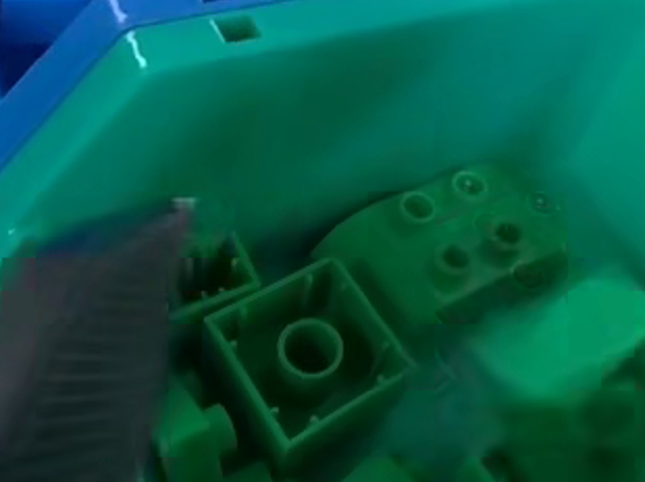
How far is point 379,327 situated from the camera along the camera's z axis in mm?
174

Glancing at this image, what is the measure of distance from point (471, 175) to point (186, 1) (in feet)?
0.302

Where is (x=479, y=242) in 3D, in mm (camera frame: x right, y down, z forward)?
(38, 0, 196)

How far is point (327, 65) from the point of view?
14.9 centimetres

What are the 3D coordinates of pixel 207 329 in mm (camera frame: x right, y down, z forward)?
(-22, 17, 166)

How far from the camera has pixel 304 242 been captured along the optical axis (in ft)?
0.653

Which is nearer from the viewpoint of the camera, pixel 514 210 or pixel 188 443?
pixel 188 443

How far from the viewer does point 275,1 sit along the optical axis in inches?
5.70

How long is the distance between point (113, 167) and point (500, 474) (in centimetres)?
9.5

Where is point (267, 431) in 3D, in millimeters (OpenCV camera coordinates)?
(-10, 35, 160)

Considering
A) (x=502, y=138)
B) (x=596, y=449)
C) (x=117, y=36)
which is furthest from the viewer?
(x=502, y=138)

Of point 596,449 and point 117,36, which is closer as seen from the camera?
point 117,36

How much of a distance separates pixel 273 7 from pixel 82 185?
0.146 feet

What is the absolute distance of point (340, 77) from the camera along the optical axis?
6.07 inches

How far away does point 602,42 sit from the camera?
18.8 cm

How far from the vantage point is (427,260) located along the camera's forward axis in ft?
0.627

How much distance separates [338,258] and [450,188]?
36 mm

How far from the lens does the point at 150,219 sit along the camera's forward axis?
0.310ft

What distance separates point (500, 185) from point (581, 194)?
1.17 inches

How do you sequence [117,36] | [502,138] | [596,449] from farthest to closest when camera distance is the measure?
[502,138]
[596,449]
[117,36]

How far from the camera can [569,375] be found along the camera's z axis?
0.160m

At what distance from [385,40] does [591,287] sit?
0.231 ft

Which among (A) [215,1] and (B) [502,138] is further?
(B) [502,138]
